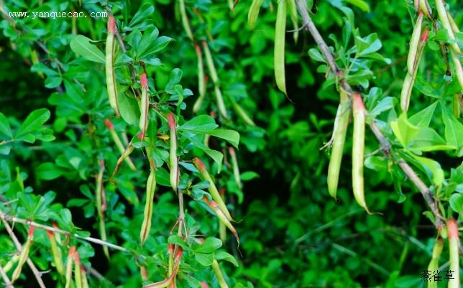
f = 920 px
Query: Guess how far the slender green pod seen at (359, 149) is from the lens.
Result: The depth is 30.4 cm.
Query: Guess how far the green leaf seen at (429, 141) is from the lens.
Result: The depth is 29.5 cm.
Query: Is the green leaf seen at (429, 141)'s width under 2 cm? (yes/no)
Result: yes
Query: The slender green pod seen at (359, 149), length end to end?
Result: Around 3.9 cm long.
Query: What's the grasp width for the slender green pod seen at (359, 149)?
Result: I'd estimate 0.3 cm.
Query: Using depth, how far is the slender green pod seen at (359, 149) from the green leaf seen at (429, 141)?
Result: Straight line: 2.3 cm.
